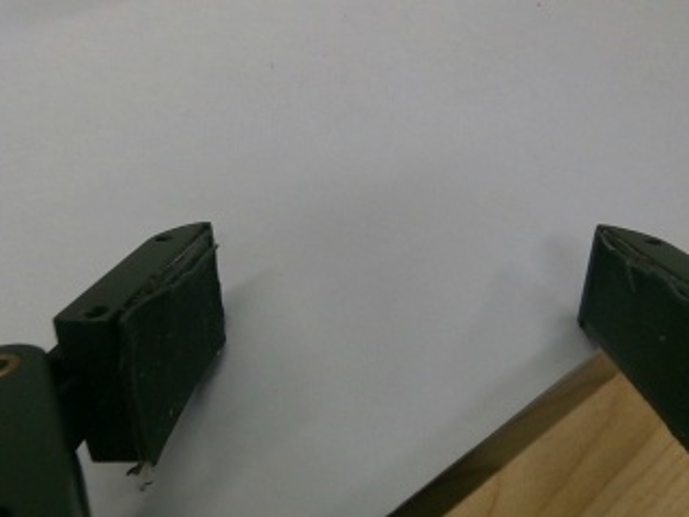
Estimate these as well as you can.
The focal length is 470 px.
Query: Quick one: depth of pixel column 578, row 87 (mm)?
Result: 148
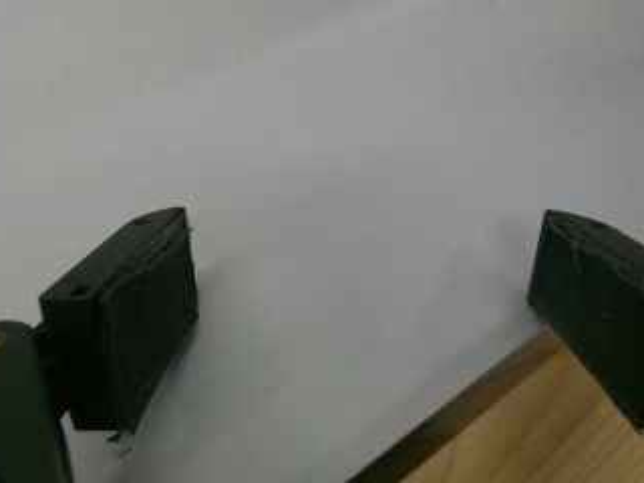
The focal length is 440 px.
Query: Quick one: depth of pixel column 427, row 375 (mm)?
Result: 95
